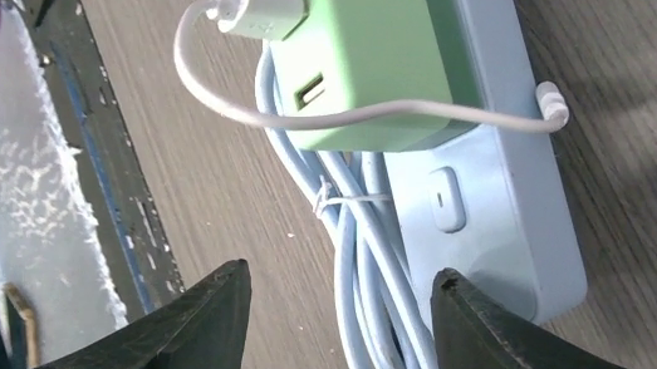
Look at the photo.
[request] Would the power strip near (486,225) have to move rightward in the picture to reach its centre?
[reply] no
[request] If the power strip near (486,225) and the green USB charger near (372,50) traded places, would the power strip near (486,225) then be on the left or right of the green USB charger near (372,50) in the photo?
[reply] left
